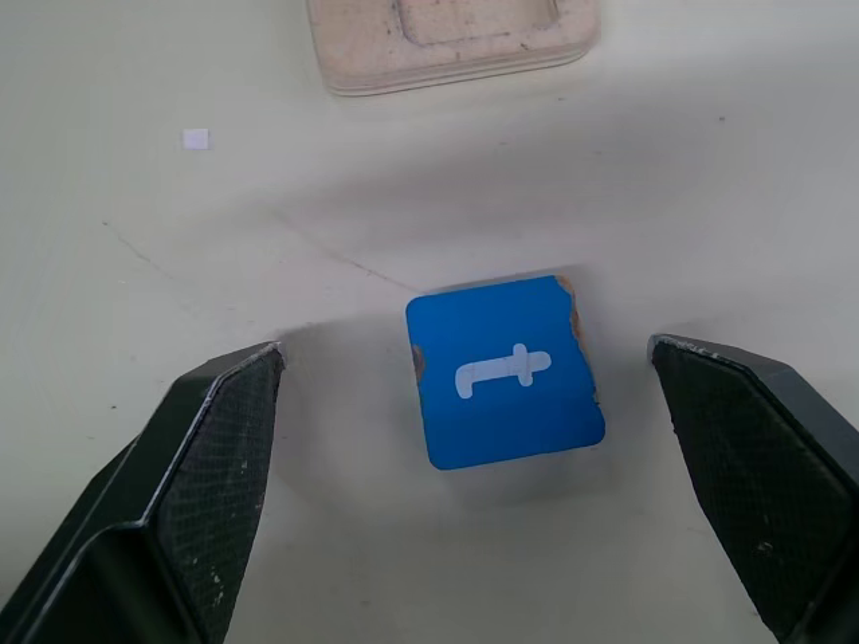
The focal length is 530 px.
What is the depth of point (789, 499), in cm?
6.5
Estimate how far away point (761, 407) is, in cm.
6.9
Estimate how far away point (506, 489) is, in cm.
10.0
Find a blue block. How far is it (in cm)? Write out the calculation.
Location: (505, 381)
Opposite edges: (490, 286), (519, 456)
Span in pixels = √((519 − 490)² + (456 − 286)²) = 172 px
Physical span ≈ 3.2 cm
Depth = focal length × physical span ÷ span in pixels = 530 × 3.2 ÷ 172 = 9.9 cm
